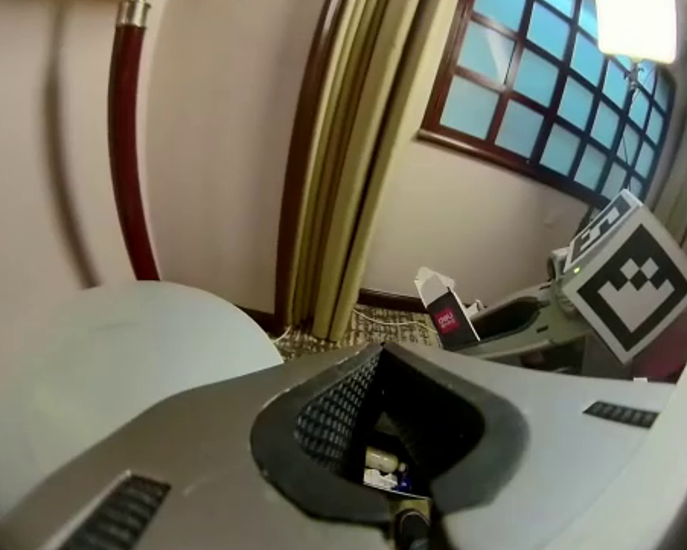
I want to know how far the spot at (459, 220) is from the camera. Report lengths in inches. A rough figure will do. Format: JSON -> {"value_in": 39}
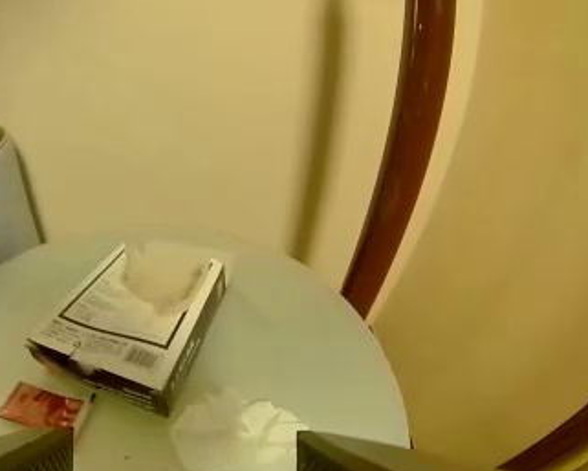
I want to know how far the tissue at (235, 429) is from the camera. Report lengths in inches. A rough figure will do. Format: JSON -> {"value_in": 6}
